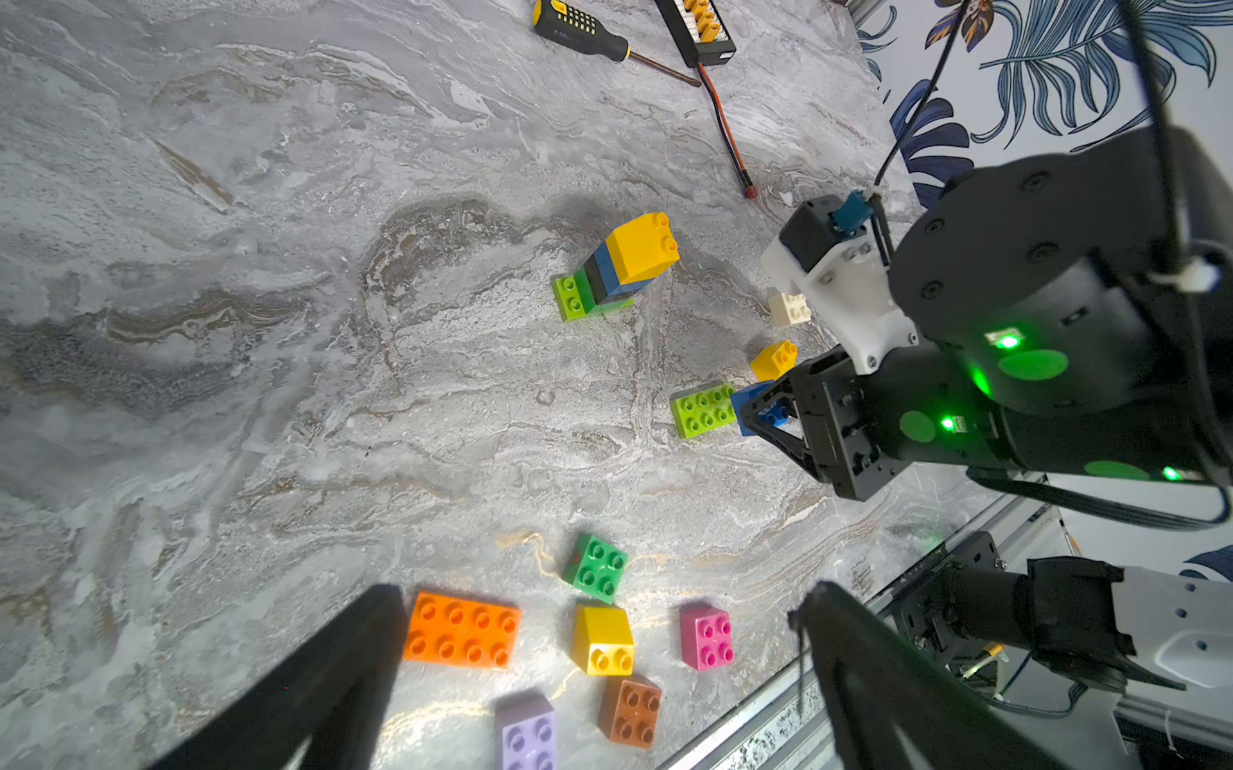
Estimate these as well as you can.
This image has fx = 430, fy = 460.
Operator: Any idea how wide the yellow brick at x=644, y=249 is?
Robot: 41 millimetres or so.
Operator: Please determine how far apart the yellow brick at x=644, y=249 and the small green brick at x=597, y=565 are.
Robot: Straight line: 200 millimetres.
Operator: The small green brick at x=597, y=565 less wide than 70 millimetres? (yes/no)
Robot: Yes.
